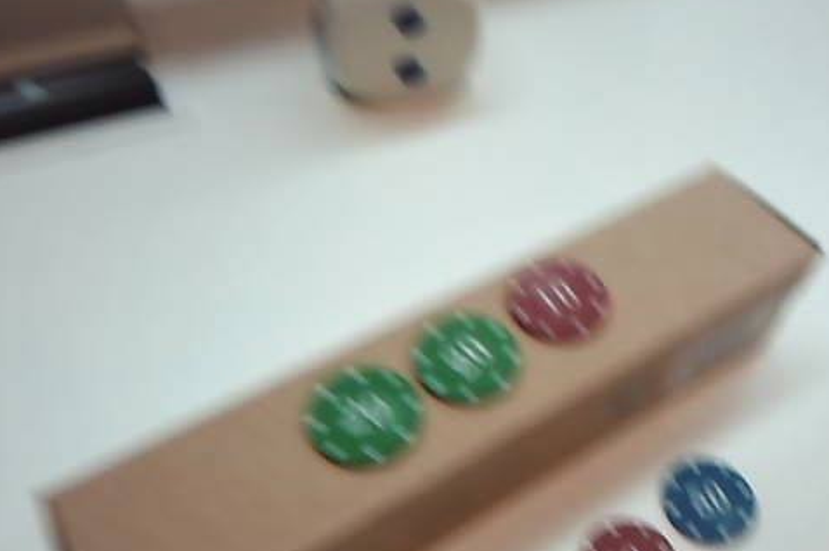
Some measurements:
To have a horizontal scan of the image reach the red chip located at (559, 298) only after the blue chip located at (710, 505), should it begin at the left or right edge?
Right.
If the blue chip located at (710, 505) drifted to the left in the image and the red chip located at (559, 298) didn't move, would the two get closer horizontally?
Yes.
